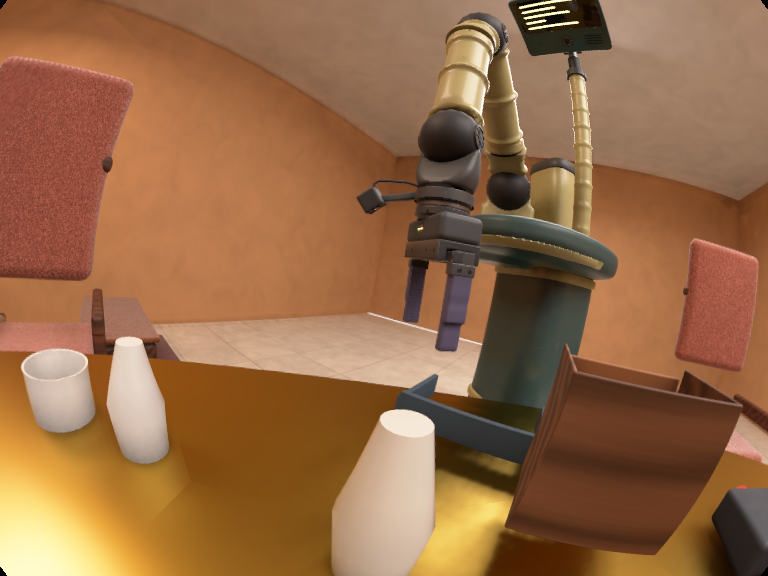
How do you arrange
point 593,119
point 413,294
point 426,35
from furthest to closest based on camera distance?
point 593,119
point 426,35
point 413,294

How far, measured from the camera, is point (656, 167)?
8.601 ft

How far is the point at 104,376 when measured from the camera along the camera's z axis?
0.796 ft

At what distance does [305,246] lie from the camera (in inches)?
157.81

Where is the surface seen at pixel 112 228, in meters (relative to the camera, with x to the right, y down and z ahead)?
(-2.576, -0.565, 1.798)

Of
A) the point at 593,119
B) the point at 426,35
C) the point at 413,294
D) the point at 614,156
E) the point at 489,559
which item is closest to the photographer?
the point at 489,559

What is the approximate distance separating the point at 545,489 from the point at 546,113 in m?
3.96

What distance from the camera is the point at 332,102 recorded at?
11.630 feet

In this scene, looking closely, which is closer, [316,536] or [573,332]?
[316,536]

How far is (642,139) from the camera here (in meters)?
2.25

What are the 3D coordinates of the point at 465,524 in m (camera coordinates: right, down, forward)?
(0.070, 0.204, 0.180)

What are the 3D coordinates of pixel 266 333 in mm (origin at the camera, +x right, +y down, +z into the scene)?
(-1341, 519, 3049)

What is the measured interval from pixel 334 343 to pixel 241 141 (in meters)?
2.65

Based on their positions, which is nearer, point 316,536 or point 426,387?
point 316,536

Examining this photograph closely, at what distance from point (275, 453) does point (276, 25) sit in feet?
11.16

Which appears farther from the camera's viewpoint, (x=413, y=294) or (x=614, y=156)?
(x=614, y=156)

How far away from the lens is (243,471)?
0.20 m

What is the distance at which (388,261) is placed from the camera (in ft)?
18.03

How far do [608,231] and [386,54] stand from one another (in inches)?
154.02

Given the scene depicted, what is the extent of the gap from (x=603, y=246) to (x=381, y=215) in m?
5.13

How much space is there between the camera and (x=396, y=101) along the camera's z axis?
131.25 inches

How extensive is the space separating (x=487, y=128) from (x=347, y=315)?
465.9cm

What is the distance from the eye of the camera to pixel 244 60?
7.881 ft
